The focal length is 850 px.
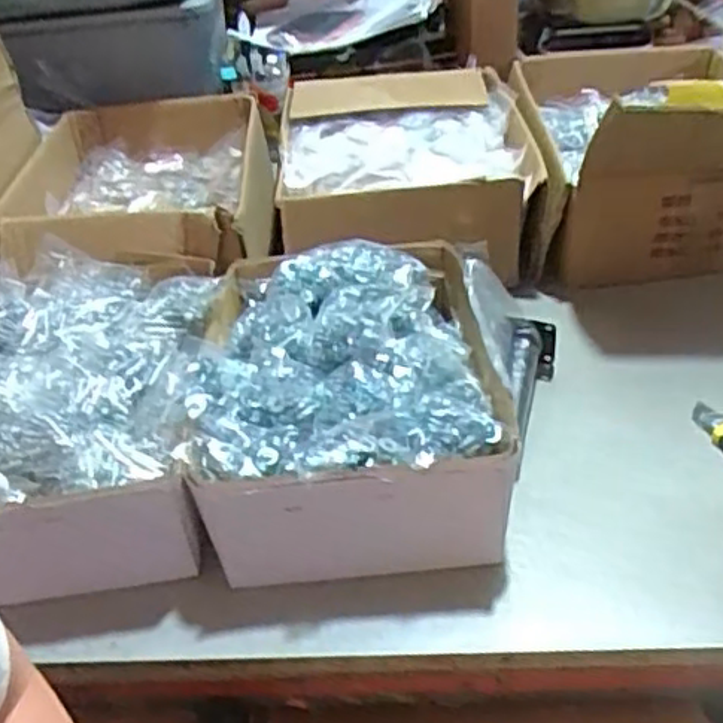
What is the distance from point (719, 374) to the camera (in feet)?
2.444

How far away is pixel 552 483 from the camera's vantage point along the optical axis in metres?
0.671

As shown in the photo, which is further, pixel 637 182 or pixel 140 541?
pixel 637 182

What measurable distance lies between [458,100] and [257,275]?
36.9 cm

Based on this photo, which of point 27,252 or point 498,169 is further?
point 498,169

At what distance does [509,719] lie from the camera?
1.986ft

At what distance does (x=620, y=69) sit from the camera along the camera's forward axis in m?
1.040

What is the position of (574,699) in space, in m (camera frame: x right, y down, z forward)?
(0.151, 0.240, 0.604)

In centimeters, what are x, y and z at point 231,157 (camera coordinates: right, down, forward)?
(-15.6, -24.5, 102.2)

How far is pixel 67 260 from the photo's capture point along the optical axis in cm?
75.8

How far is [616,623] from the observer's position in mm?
570

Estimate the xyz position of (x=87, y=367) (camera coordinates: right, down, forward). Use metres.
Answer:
(-0.214, 0.005, 0.661)

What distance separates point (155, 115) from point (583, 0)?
542mm

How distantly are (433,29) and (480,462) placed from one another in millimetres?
740

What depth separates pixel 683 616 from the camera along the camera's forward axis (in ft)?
1.867

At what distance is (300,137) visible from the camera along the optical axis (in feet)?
3.011

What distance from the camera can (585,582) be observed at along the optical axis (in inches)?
23.78

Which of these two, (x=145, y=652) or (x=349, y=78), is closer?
(x=145, y=652)

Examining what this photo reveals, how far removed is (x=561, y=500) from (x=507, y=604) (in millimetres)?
105

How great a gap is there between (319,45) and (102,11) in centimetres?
27.6

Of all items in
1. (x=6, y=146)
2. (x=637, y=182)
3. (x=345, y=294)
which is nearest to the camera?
(x=345, y=294)

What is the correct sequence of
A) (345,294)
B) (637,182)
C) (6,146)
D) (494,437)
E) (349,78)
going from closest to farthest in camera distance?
(494,437) → (345,294) → (637,182) → (6,146) → (349,78)

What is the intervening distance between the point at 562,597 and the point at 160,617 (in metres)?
0.284
